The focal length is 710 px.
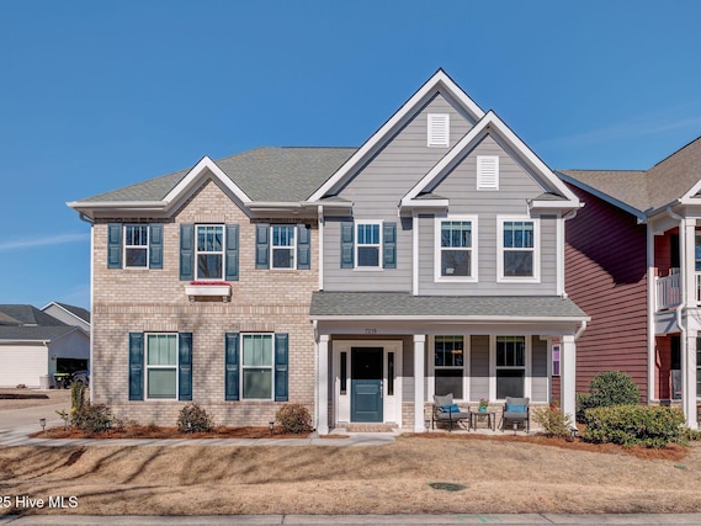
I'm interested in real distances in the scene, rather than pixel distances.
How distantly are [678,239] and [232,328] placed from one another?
43.3ft

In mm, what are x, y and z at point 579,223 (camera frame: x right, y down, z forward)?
(8373, -1441, 26003)

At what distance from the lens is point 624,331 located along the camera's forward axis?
22.5 metres

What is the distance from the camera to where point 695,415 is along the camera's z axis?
18727 millimetres

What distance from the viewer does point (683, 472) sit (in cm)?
1436

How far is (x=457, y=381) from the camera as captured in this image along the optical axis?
19479mm

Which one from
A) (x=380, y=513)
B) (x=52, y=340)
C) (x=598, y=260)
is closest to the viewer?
(x=380, y=513)

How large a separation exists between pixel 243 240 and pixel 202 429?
5148 mm

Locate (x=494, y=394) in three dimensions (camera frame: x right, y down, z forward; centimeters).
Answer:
(392, 359, 1939)

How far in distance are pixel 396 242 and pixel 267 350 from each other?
4.60 m

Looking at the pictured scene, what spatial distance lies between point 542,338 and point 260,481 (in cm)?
928

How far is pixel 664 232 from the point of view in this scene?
2079cm

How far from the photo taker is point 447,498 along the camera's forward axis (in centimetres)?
1097

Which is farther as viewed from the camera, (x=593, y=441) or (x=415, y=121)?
(x=415, y=121)

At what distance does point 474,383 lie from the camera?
19442 mm

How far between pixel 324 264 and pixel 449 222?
358 cm

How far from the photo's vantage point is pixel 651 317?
2086 centimetres

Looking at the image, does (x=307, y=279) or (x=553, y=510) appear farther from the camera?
(x=307, y=279)

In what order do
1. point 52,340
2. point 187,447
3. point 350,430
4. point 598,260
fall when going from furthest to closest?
point 52,340 → point 598,260 → point 350,430 → point 187,447

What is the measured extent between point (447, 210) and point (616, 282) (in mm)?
7436

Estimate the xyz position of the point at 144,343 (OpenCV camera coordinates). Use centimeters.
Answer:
(-560, 218, 1954)

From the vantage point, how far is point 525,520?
9915 mm

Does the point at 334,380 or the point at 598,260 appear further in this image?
the point at 598,260
